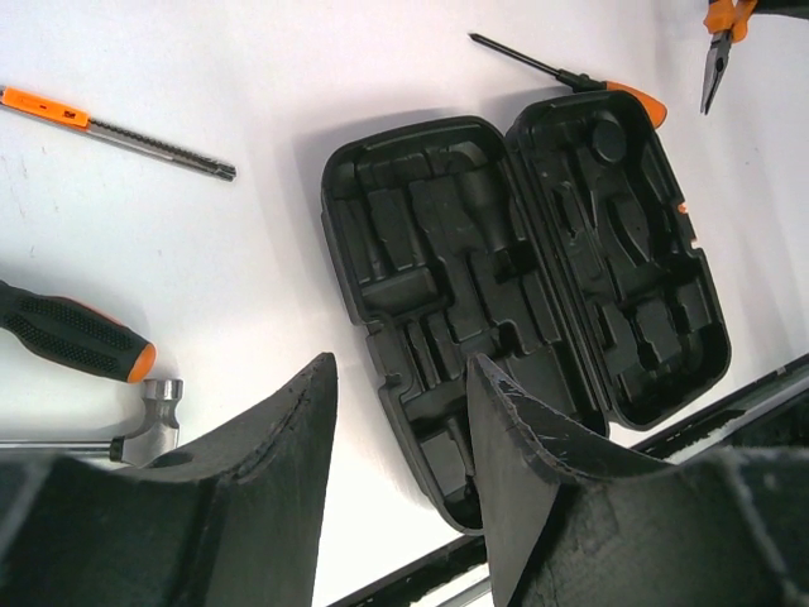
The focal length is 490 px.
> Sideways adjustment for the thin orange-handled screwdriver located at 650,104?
Looks like 213mm right.
